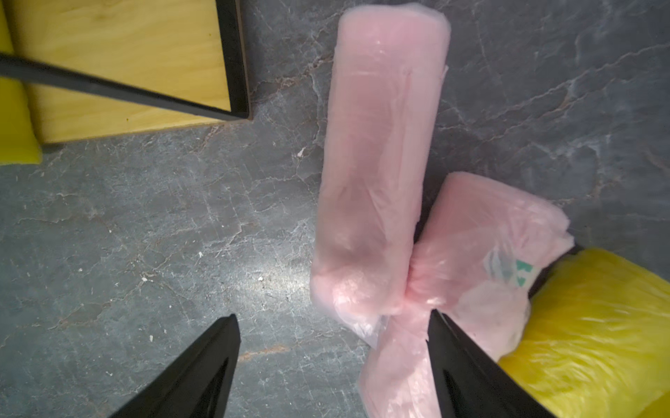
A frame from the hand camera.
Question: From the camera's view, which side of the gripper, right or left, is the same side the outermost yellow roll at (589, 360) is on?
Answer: right

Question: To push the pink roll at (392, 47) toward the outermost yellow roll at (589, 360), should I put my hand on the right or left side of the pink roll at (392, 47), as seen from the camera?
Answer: left

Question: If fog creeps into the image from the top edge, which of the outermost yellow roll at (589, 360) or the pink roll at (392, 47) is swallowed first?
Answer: the pink roll

